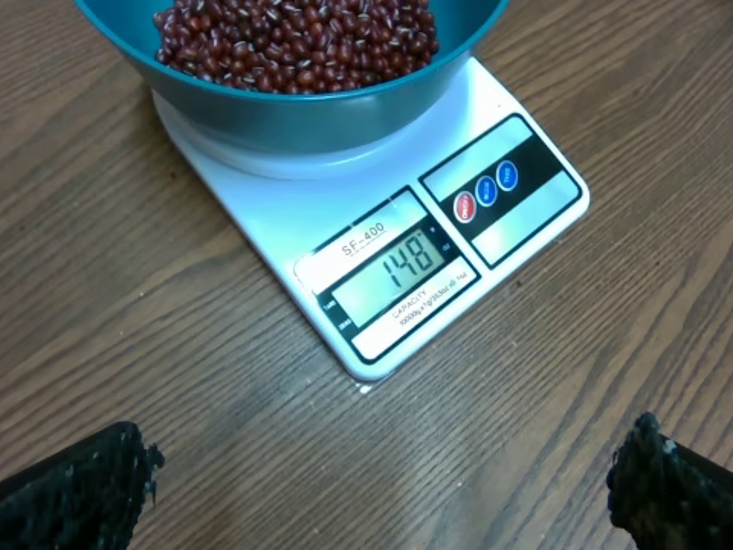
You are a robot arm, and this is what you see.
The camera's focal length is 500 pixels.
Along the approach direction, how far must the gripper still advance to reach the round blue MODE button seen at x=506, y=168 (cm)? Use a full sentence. Along where the gripper points, the separation between its tips and the round blue MODE button seen at x=506, y=168 is 17.4 cm.
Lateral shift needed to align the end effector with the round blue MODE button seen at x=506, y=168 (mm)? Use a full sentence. Centering the tool tip on the round blue MODE button seen at x=506, y=168 calls for a sideways translation of 57 mm to the right.
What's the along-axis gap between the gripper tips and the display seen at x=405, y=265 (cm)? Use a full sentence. Moving straight along its axis, the tool tip reaches the level of the display seen at x=405, y=265 after 13.5 cm.
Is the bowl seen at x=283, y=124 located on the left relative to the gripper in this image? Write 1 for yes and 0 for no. 1
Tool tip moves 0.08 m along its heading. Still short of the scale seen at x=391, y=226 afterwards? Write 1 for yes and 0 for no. 1
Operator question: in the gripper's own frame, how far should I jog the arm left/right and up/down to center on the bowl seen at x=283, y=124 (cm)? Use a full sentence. To line the gripper up with the bowl seen at x=283, y=124 in its own frame, it should move 3.7 cm to the left and 4.4 cm up.
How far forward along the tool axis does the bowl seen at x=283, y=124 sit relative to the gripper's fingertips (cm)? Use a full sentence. The fingertips would draw level with the bowl seen at x=283, y=124 after a forward move of 10.4 cm.
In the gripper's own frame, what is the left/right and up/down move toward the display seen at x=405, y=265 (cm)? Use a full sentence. To center the display seen at x=405, y=265 on the tool axis, the gripper moves 0.7 cm to the right and 2.3 cm down.
